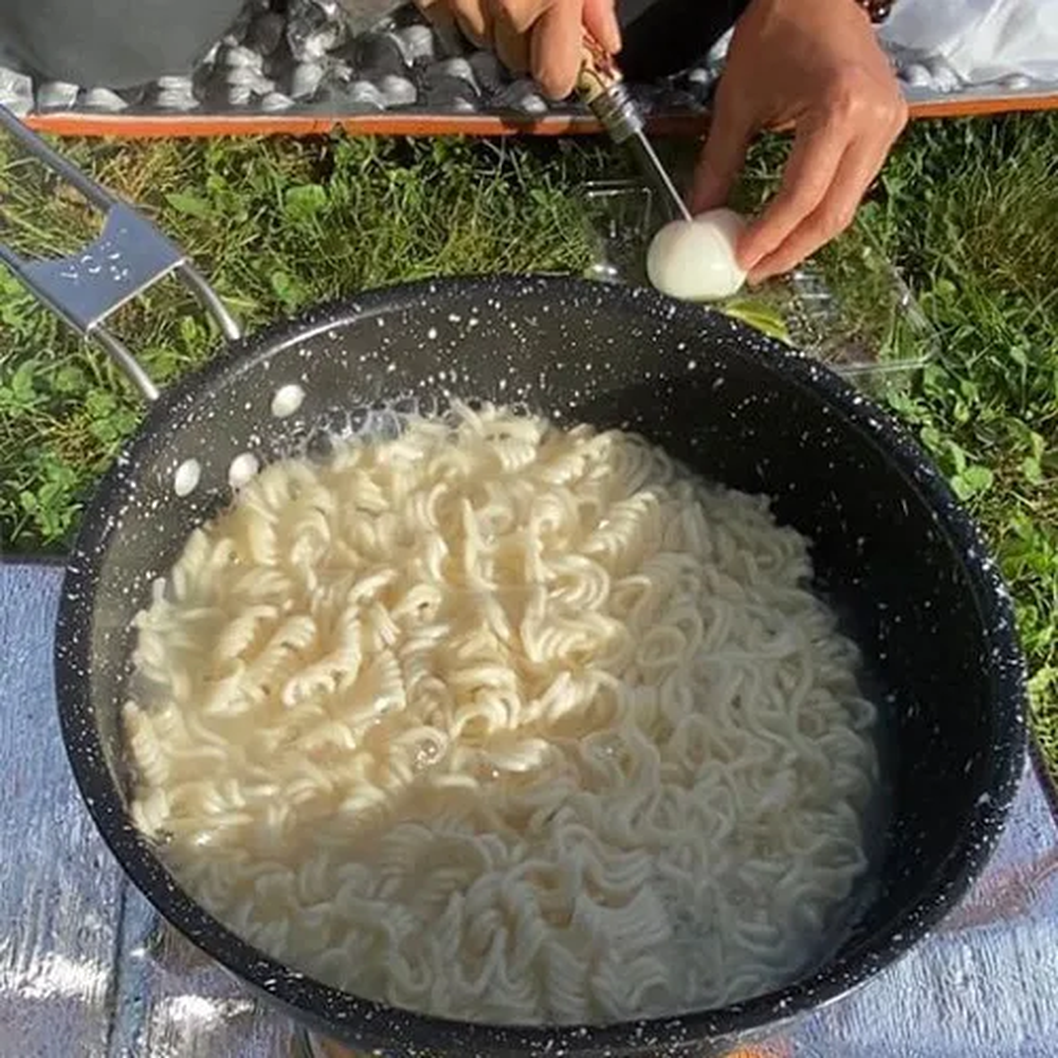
The camera depth at the white egg at (697, 257) is 1.067 m.
From where the picture was taken, point (367, 369) is about 0.816 m away.
The range from the camera to point (756, 542) is 0.824 m.
